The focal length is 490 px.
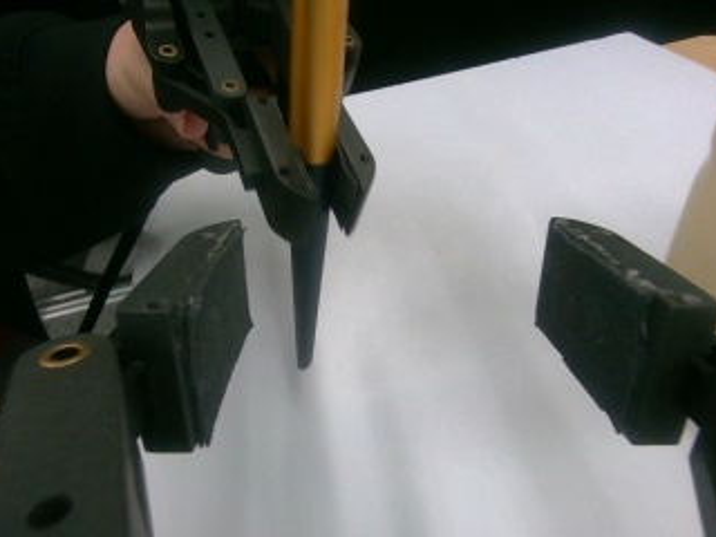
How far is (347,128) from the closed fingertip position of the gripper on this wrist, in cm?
5.6

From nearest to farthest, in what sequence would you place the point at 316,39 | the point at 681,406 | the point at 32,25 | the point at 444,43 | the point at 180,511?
the point at 681,406, the point at 316,39, the point at 180,511, the point at 32,25, the point at 444,43

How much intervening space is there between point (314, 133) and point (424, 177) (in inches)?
9.68

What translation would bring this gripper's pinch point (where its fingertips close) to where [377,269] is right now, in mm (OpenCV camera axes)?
(3, -6, 192)

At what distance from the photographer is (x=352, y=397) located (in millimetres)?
241

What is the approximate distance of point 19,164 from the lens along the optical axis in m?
0.252

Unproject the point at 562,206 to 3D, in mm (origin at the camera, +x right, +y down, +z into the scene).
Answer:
(135, -41, 319)

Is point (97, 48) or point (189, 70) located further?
point (97, 48)

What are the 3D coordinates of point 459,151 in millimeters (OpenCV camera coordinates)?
(81, -93, 386)

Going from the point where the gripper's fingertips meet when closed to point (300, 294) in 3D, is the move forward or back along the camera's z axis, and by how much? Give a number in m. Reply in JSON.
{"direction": "forward", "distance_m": 0.051}

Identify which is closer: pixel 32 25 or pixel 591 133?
pixel 32 25

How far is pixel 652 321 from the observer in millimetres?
74

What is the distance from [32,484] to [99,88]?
9.04 inches

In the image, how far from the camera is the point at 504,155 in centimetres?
37.3

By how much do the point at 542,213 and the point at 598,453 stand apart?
16.3cm

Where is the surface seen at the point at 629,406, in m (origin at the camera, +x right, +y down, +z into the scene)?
(0.044, 0.022, 0.079)

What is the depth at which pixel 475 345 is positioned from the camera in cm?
25.1

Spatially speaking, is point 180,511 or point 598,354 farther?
point 180,511

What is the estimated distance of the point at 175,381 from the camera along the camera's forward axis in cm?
7.3

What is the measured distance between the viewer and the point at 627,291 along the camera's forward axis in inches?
3.06

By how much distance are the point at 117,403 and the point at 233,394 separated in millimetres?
201

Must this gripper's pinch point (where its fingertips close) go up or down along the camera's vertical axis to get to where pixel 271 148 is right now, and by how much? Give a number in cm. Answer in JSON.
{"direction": "up", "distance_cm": 3.9}

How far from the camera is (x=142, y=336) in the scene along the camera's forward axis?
0.071m

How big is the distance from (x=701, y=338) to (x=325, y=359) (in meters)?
0.203

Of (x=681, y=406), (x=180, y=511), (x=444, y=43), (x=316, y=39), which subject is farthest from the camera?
(x=444, y=43)

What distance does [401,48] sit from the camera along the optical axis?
1.875ft

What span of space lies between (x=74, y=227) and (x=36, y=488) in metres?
0.276
